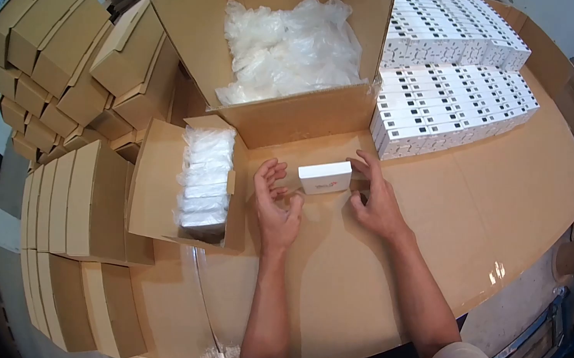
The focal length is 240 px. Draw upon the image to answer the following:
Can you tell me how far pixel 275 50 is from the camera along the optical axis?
1.544 feet

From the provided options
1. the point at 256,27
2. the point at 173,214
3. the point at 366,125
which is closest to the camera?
the point at 173,214

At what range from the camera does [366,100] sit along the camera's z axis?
39.3 centimetres

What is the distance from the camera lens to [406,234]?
1.148 feet

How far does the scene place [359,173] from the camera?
0.45 metres

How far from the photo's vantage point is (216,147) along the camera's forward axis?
406 millimetres

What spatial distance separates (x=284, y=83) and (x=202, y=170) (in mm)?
218

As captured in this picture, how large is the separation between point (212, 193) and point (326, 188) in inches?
7.90

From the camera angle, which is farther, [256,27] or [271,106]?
[256,27]

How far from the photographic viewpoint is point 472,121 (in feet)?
1.23

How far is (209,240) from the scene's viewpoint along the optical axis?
1.444ft

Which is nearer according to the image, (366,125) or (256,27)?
(256,27)

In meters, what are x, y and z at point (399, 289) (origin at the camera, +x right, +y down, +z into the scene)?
(0.183, 0.198, 0.344)

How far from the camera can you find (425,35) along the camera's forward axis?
0.36 meters

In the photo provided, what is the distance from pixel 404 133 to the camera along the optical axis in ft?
1.26

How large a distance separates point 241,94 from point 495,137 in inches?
25.22

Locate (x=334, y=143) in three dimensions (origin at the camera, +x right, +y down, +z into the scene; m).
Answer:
(0.099, -0.074, 0.484)

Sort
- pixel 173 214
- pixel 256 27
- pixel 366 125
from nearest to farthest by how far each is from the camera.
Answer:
1. pixel 173 214
2. pixel 256 27
3. pixel 366 125

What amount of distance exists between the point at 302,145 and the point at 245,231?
8.31 inches

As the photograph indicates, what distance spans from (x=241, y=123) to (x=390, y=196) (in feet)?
0.95

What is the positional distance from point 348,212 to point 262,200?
0.17 metres

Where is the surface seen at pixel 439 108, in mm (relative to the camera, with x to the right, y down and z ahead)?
(308, -140, 394)

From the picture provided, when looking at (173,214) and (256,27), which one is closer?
(173,214)
